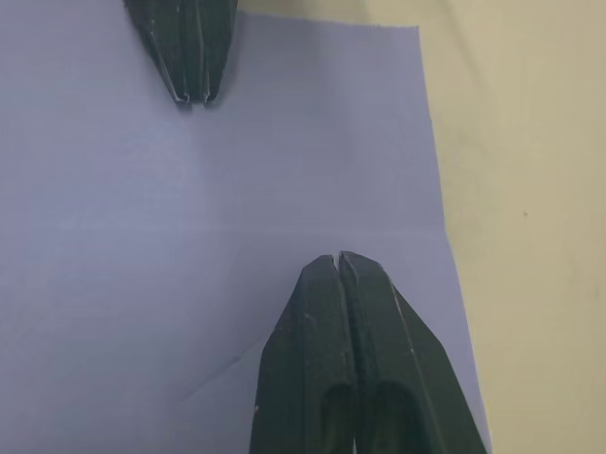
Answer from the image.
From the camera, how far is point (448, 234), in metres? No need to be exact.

0.12 m

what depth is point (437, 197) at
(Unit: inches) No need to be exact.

5 in

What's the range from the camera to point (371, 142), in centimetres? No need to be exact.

12 cm

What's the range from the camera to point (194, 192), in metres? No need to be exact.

0.10 m

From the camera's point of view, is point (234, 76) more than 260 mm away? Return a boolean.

false

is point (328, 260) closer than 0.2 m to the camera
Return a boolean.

true

